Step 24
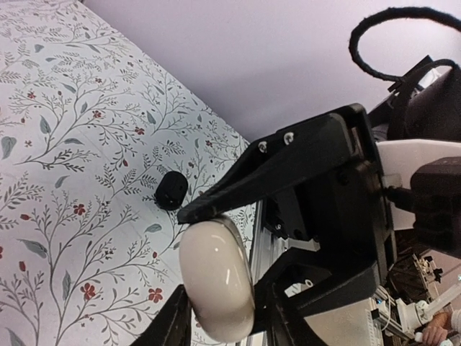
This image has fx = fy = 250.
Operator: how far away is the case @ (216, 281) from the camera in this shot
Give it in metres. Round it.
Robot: That's 0.08 metres.
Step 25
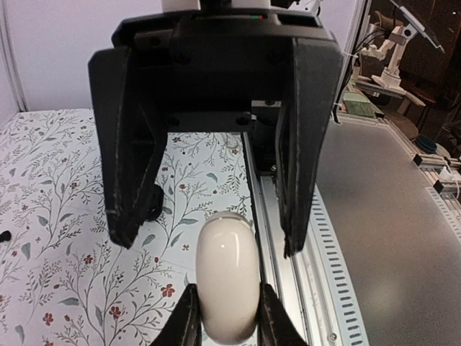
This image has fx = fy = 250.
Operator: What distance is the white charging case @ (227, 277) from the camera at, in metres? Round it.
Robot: Around 0.07 metres.
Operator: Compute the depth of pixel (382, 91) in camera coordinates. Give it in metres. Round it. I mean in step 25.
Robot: Around 1.03 metres.
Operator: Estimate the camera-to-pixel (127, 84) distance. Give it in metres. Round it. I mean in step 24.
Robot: About 0.42 metres.
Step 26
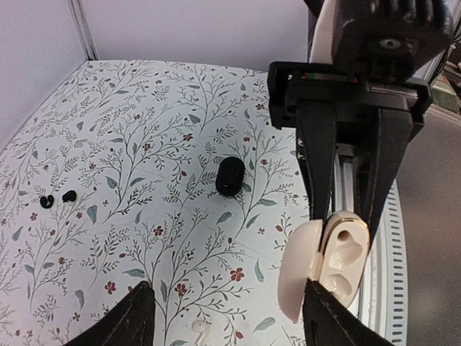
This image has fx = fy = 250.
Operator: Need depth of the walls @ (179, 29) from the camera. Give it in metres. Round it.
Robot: 0.58 metres.
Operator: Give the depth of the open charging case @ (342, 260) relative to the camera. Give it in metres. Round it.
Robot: Maybe 0.10 metres.
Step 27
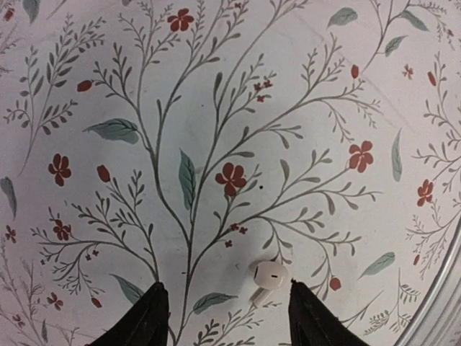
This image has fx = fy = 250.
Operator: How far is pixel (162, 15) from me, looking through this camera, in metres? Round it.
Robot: Its depth is about 0.11 metres.
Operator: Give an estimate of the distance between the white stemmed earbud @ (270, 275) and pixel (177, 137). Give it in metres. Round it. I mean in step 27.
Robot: approx 0.09 metres
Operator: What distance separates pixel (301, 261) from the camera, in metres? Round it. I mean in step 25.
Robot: About 0.33 metres from the camera.
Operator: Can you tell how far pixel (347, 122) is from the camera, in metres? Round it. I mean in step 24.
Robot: Roughly 0.11 metres from the viewpoint.
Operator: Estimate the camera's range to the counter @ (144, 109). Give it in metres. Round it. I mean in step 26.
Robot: Roughly 0.48 metres.
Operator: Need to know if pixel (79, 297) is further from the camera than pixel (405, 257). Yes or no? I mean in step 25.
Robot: No
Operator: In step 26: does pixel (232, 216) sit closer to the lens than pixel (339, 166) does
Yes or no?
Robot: Yes
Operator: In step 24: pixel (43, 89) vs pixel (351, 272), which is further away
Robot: Pixel (43, 89) is the farther one.
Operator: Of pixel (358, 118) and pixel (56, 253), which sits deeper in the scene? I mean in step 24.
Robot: Pixel (56, 253) is deeper.
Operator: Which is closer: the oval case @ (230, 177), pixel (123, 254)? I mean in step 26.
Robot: Pixel (123, 254) sits closer.
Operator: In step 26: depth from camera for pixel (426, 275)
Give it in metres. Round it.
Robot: About 0.27 metres.
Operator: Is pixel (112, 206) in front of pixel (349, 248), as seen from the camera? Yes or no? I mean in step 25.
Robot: Yes
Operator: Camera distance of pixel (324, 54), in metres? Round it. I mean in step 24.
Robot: I'd estimate 0.54 metres.
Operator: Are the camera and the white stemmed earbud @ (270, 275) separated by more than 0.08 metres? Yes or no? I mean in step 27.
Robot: Yes
